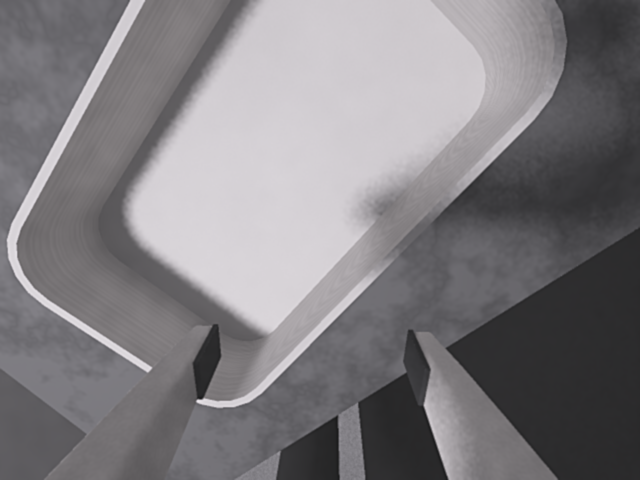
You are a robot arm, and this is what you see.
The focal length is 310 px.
Question: How much up or down, in tool terms, separates the jaws' aim from the bin at <269, 165>? Give it in inches. Roughly is fine.
Answer: up: 2 in

Question: How far does the bin at <269, 165> sit to either side of the jaws? Give it in inches. Roughly is fine.
Answer: left: 1 in

Question: need to line the fingers up with the spot at <632, 108>, which way, left or right?
Answer: right

Question: Teleop question: on the wrist feed, do I drive up or down to aim at the spot at <632, 108>?
Answer: up

Question: What's the left-right separation from the fingertips to the spot at <540, 33>? Give it in inches. Roughly is fine.
Answer: right: 4 in

Question: Exercise: find the lateral displacement from the fingertips to the spot at <523, 0>. Give it in inches. Roughly is fine.
Answer: right: 3 in

